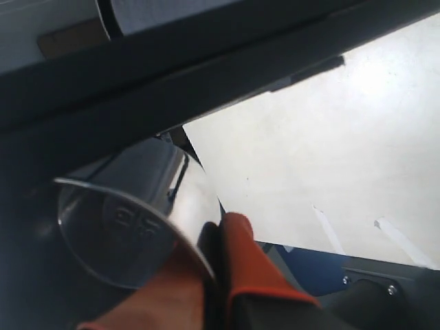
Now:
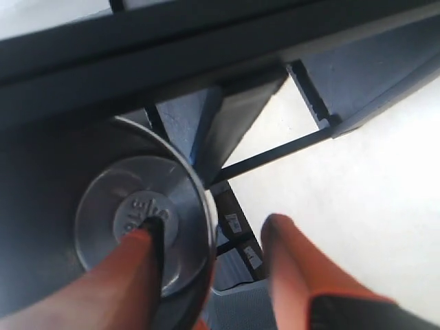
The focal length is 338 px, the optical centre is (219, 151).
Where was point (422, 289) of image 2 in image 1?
[351, 201]
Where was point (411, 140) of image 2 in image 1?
[365, 82]
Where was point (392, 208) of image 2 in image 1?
[336, 138]
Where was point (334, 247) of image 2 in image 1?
[277, 167]
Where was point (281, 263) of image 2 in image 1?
on the gripper
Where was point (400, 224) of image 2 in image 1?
[341, 151]
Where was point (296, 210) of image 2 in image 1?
[243, 134]
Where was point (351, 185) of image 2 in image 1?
[301, 116]
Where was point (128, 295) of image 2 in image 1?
on the gripper
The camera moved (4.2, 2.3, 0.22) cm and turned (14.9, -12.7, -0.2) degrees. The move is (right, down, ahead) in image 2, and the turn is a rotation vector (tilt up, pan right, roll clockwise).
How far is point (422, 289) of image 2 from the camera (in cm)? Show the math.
Match in image 1: (351, 201)
Lens distortion: small
Corrected for the turn = (351, 201) rotated by (-14.9, 12.7, 0.2) degrees = (464, 311)
Parallax in x = 464 − 422 = 42 px
Pixels from centre = 464 − 219 = 245 px
Depth = (focal length × move right − pixels from centre × move ahead) / parallax = (338 × 4.2 − 245 × 0.22) / 42 = (1419.6 − 53.9) / 42 = 1365.7 / 42 = 32.5 cm
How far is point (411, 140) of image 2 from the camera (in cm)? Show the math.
Match in image 1: (365, 82)
Lens distortion: small
Corrected for the turn = (365, 82) rotated by (-14.9, 12.7, 0.2) degrees = (461, 169)
Parallax in x = 461 − 411 = 50 px
Pixels from centre = 461 − 219 = 242 px
Depth = (focal length × move right − pixels from centre × move ahead) / parallax = (338 × 4.2 − 242 × 0.22) / 50 = (1419.6 − 53.24) / 50 = 1366.36 / 50 = 27.3 cm
